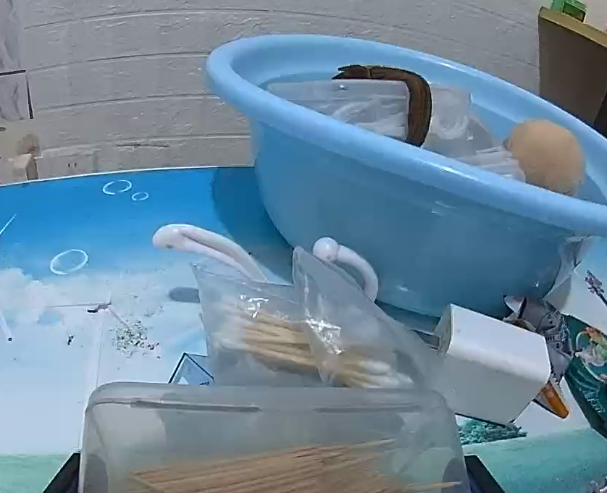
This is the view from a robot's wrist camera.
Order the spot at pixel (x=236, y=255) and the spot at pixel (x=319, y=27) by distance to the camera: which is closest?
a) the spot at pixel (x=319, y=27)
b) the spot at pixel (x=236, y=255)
b)
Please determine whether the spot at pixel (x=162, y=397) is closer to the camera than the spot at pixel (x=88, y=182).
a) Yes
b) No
a)
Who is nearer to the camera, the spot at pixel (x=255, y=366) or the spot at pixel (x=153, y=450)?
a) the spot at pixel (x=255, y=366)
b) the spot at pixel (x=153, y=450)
b)
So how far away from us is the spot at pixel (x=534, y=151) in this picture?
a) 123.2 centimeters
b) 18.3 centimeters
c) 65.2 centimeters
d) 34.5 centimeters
b)
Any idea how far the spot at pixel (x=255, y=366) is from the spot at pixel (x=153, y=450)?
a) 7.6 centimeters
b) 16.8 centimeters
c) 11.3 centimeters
a)
